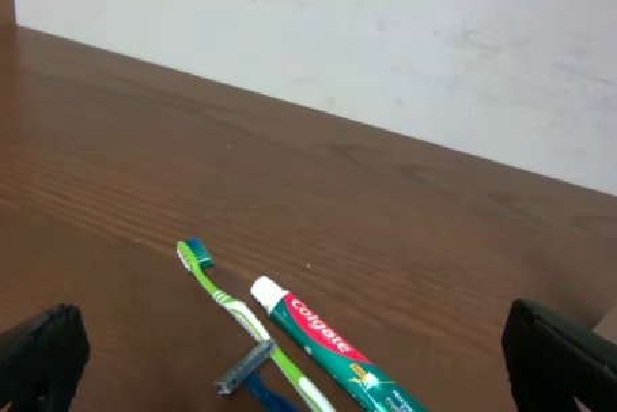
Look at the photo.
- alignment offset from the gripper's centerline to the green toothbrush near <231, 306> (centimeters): 3.5 to the left, 14.1 down
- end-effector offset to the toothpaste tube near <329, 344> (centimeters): 2.8 to the right, 14.6 down, 12.6 forward
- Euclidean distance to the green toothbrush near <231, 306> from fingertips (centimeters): 21.2
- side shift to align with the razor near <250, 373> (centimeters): 2.0 to the left
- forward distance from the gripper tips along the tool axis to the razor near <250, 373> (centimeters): 11.0
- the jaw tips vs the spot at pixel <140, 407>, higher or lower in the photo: higher
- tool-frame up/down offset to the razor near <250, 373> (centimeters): 15.1 down
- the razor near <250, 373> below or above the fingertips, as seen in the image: below
